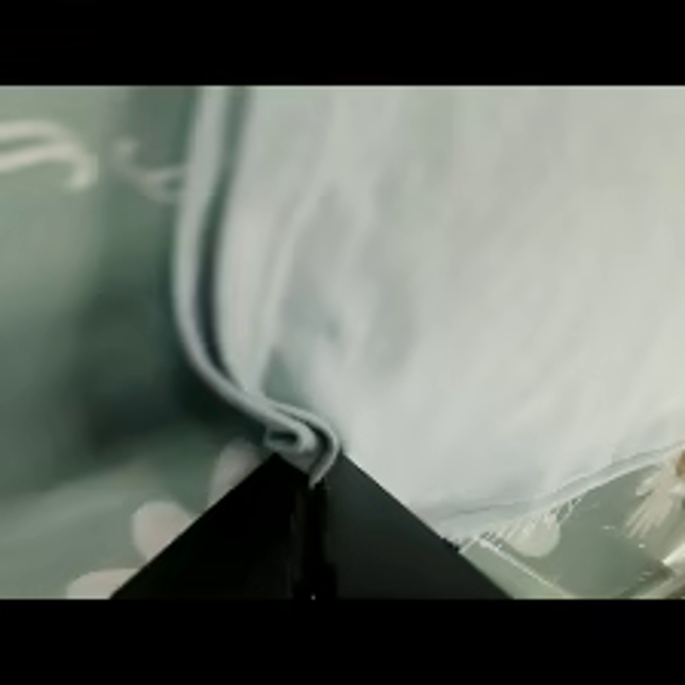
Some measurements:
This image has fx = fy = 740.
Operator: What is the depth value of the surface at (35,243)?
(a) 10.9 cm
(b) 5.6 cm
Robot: a
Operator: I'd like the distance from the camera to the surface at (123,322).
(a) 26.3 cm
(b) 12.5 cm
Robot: b
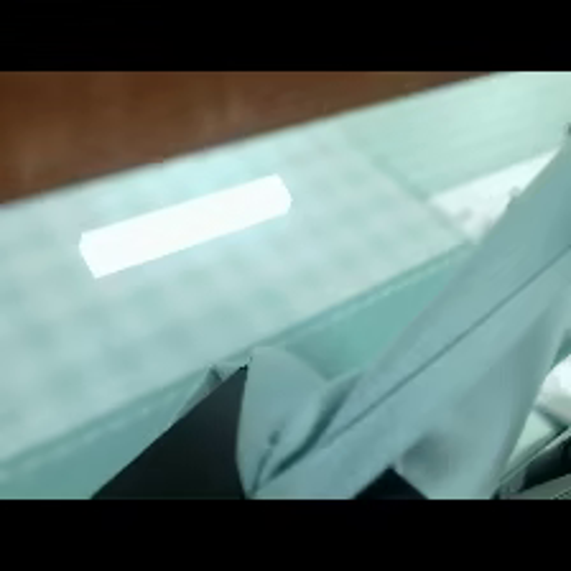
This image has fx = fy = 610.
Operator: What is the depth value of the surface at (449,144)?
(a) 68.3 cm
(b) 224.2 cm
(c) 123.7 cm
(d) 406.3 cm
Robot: c
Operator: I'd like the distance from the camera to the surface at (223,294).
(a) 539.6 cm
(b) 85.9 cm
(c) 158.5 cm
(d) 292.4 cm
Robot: b
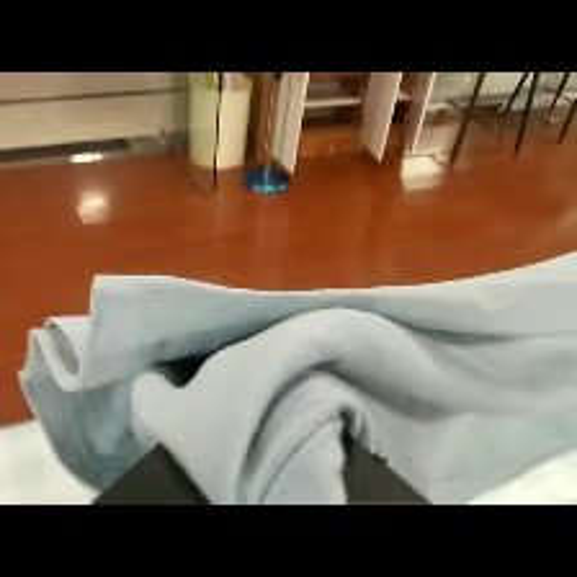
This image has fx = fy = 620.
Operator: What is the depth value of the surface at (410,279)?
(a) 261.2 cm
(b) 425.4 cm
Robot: a
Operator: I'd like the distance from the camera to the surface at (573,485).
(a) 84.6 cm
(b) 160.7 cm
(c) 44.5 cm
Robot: a
